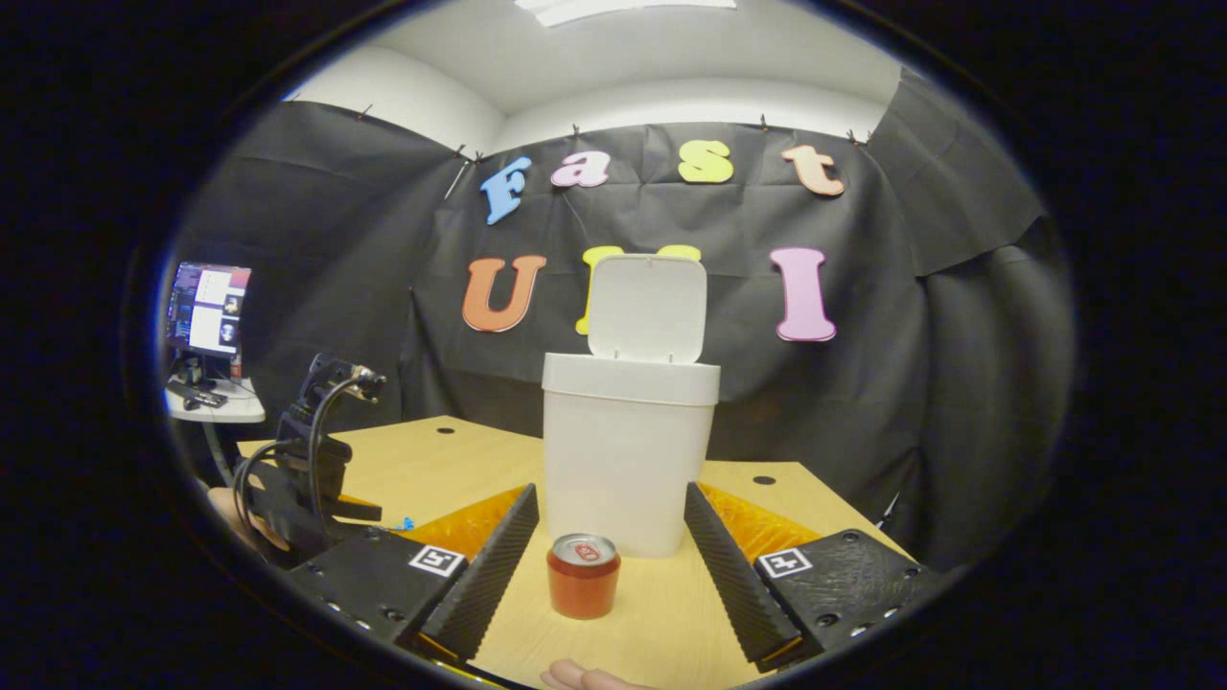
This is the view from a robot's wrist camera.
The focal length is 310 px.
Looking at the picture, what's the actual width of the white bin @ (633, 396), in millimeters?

It's about 176 millimeters across.

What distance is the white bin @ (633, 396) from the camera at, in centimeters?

The depth is 29.9 centimeters.

